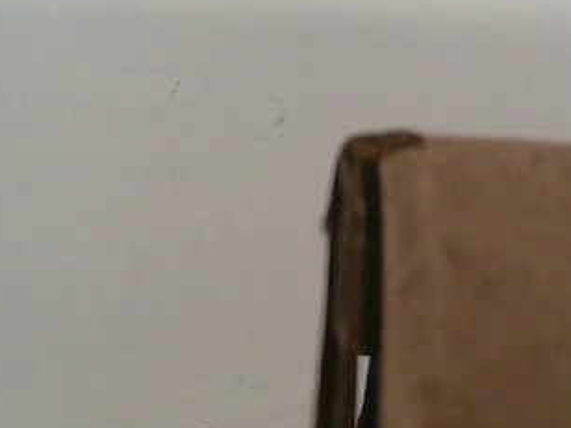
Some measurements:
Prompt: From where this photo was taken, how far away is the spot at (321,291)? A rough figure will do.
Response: ~25 cm

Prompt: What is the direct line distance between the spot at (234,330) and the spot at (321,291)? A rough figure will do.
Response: ~3 cm

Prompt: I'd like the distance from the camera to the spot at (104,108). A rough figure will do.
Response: ~26 cm

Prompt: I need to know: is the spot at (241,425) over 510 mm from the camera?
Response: no

